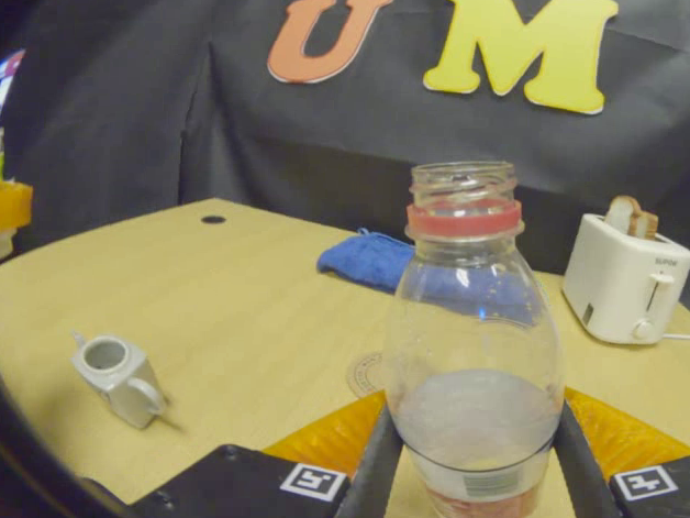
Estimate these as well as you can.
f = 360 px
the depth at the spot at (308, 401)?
28.3cm
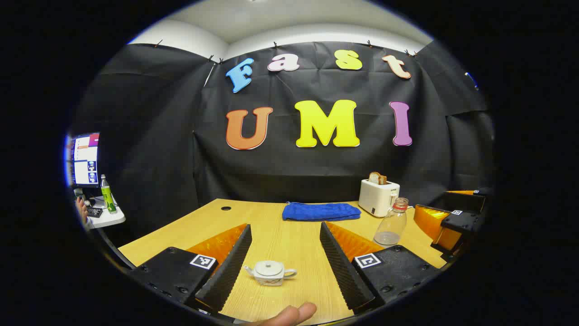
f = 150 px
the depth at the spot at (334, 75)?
70.2cm
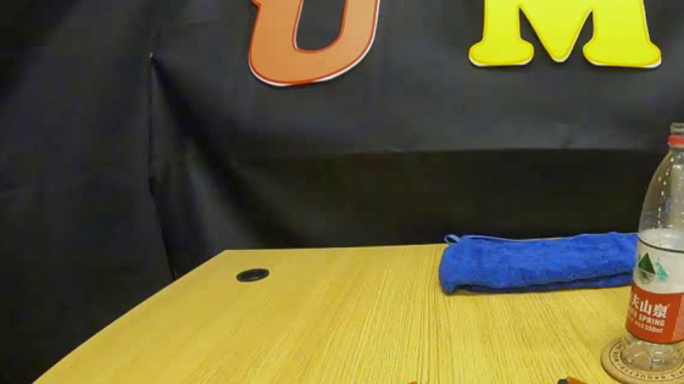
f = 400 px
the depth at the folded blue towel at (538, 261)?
43.9cm
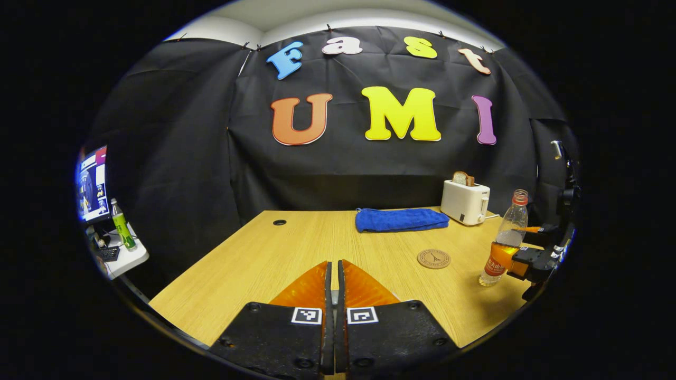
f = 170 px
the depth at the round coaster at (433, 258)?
34.5cm
